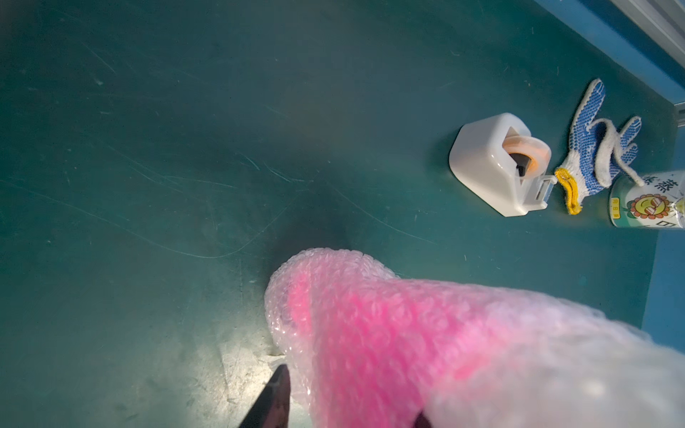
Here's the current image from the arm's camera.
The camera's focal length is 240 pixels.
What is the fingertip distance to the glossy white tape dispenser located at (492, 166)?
~0.210 m
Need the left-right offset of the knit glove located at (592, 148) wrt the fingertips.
0.351 m right
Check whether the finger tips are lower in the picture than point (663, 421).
No
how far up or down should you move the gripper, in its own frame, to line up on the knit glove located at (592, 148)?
0.020 m up
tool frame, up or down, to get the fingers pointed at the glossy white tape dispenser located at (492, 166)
Up
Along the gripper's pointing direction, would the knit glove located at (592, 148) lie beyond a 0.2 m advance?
Yes
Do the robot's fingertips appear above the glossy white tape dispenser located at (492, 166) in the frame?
No
